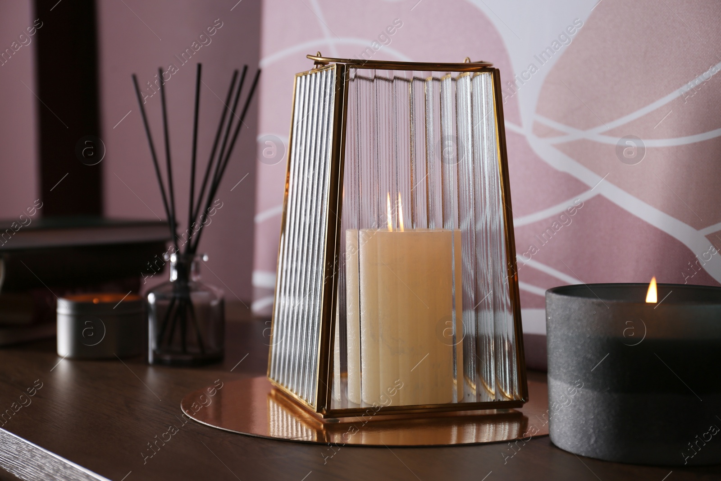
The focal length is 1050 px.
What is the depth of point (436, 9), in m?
0.863
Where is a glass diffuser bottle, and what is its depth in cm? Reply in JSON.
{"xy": [186, 316], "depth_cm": 87.3}
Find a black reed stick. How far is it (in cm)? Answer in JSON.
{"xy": [194, 151], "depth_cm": 86.8}
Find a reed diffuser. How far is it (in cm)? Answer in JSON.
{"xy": [184, 290], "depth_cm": 87.7}
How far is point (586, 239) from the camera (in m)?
0.765
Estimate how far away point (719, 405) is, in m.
0.585
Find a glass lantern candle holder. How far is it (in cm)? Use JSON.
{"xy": [398, 243], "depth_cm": 65.9}
